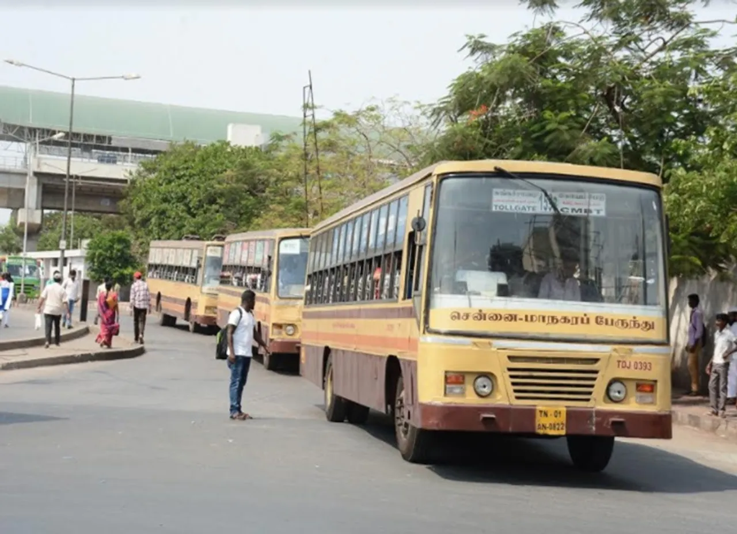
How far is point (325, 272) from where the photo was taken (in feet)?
56.3

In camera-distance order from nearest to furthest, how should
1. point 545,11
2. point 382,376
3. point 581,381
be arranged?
point 581,381 < point 382,376 < point 545,11

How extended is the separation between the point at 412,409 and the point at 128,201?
210 feet

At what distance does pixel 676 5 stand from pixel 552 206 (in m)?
12.1

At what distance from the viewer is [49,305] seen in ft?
83.7

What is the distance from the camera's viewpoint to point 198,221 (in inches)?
2383

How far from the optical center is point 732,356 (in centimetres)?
1820

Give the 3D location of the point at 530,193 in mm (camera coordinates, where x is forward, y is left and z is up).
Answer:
(10977, -1472, 672)

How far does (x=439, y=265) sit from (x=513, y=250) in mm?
687

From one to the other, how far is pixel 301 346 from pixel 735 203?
689cm

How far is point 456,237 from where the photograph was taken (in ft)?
35.5

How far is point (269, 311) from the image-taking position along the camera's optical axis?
24.5m

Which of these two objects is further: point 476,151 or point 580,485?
point 476,151

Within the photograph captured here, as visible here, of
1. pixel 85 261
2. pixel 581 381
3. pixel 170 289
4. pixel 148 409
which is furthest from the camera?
pixel 85 261

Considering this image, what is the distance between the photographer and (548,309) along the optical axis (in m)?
10.6

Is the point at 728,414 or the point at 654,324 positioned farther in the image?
the point at 728,414

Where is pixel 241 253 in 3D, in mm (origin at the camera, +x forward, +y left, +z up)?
(29516, 3112, 325)

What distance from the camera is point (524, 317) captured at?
10.6 meters

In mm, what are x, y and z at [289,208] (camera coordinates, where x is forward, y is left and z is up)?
(48531, 3191, 2344)

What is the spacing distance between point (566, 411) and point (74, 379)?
1248 cm

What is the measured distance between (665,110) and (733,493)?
11.1 meters

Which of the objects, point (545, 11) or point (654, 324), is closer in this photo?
point (654, 324)

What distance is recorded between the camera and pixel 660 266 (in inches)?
435
